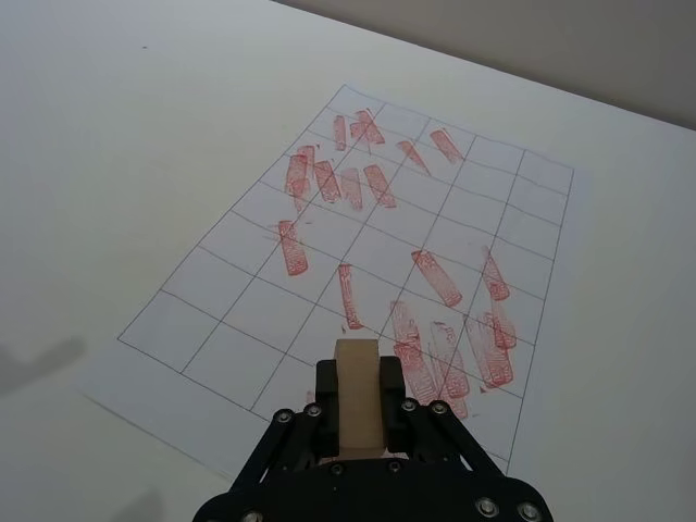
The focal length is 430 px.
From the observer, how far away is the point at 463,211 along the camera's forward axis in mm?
289

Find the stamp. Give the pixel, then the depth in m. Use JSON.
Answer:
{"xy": [358, 413], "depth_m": 0.159}

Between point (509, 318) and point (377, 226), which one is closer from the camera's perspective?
point (509, 318)

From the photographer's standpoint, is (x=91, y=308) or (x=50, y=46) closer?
(x=91, y=308)

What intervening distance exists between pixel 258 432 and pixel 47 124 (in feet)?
0.890

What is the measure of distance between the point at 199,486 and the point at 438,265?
17.3 cm

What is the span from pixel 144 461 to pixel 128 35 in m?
0.354

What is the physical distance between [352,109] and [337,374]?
23.8 centimetres

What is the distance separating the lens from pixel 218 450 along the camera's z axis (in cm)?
19.7

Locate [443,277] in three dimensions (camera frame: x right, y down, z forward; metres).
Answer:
(0.058, 0.010, 0.259)

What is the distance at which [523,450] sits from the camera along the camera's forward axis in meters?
0.207

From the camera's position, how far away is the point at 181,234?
10.36 inches

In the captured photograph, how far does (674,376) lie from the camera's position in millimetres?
235

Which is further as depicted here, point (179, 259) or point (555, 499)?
point (179, 259)

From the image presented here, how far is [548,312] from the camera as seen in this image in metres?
0.252

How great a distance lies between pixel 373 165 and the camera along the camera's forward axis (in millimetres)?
306

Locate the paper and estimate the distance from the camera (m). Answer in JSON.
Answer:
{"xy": [251, 310], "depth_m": 0.238}

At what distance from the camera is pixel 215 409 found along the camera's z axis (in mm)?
207

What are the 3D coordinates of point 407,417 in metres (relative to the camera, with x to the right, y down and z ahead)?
(0.021, 0.055, 0.151)
